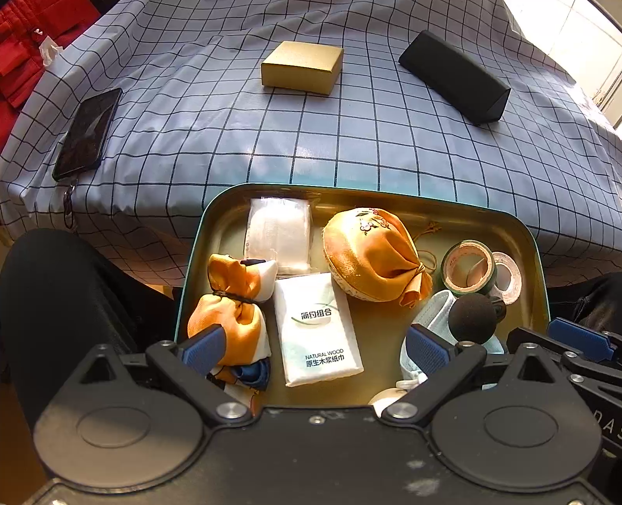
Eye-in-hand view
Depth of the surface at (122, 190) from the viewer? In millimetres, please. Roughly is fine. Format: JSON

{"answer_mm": 267}

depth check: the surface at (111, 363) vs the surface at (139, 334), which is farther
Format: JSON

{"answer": "surface at (139, 334)"}

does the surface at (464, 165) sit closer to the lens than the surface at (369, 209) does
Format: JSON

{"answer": false}

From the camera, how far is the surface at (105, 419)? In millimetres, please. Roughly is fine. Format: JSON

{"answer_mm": 47}

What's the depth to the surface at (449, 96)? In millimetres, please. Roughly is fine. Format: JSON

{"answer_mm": 330}

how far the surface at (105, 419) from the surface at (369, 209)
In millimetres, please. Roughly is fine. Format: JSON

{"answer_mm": 200}

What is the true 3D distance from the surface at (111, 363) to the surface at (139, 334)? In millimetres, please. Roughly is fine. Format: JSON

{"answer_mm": 188}

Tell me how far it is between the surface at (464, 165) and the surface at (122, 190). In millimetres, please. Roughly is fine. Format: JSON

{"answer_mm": 378}

